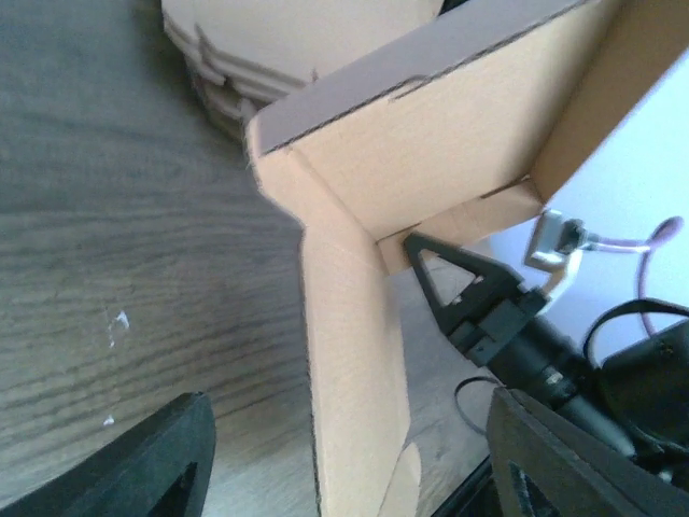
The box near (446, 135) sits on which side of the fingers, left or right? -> Right.
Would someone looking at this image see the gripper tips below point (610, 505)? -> No.
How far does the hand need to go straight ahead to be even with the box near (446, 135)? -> ~5.2 inches.
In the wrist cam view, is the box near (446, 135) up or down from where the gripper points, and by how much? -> 1.7 inches up.
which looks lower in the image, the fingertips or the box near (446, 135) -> The fingertips.
